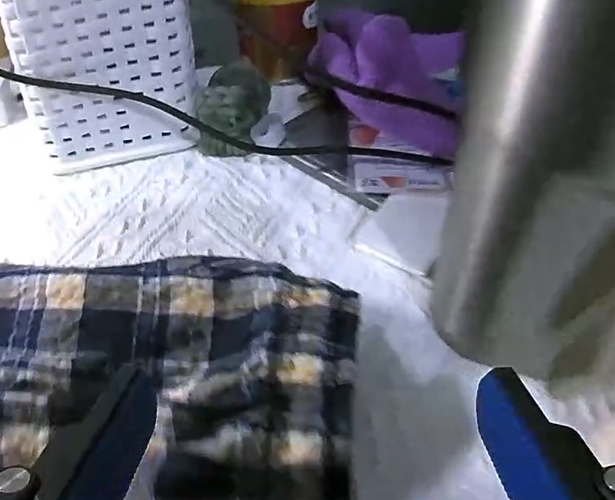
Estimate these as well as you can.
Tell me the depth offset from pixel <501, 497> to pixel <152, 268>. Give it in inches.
About 1.7 in.

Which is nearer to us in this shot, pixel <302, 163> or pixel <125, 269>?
Pixel <125, 269>.

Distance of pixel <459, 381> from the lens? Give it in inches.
About 7.1 in.

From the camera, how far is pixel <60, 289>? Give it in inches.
About 7.0 in.

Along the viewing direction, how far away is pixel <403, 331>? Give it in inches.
About 7.7 in.

